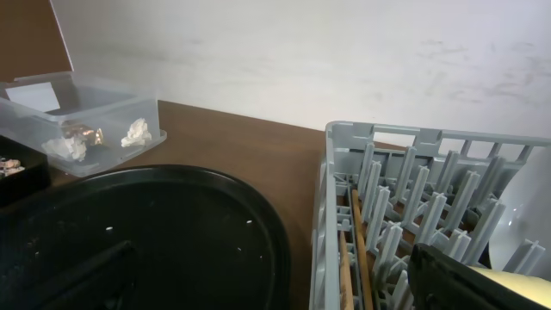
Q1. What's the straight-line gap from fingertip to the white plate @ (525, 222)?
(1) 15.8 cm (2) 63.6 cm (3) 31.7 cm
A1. (3)

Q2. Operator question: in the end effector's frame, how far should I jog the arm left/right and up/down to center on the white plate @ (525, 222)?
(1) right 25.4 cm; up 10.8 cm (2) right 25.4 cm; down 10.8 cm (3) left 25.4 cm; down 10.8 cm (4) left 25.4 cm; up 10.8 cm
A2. (2)

